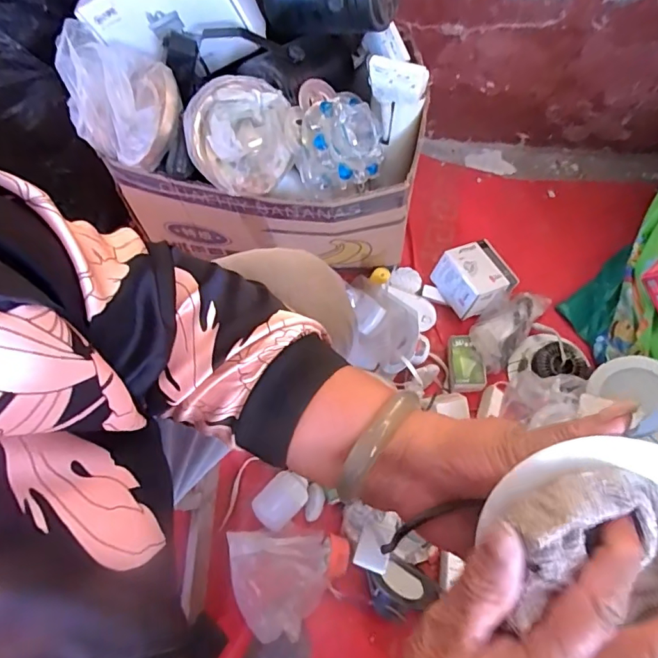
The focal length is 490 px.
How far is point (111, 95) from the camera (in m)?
0.54
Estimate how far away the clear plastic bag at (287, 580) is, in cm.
65.7
